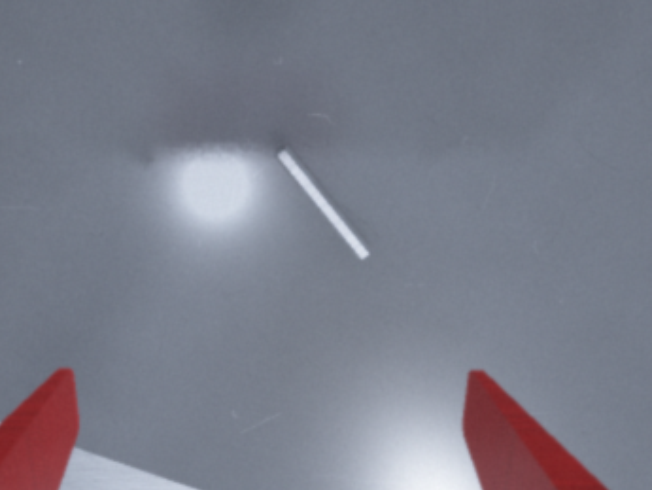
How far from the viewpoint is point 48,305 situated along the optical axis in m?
0.21

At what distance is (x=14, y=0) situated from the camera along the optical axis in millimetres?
176

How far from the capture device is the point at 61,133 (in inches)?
7.53

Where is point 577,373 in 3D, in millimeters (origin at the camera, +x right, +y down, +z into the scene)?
(91, 46, 244)

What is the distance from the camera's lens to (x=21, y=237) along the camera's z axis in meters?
0.20

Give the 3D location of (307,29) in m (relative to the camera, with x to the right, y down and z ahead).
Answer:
(-0.006, -0.065, 0.190)

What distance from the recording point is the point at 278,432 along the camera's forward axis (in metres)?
0.24

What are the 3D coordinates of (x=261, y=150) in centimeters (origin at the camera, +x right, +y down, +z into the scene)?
(-2.0, -3.0, 20.1)

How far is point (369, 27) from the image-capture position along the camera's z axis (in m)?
0.19

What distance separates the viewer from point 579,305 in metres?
0.23

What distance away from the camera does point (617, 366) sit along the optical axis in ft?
0.80

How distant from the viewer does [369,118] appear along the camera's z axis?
0.20m
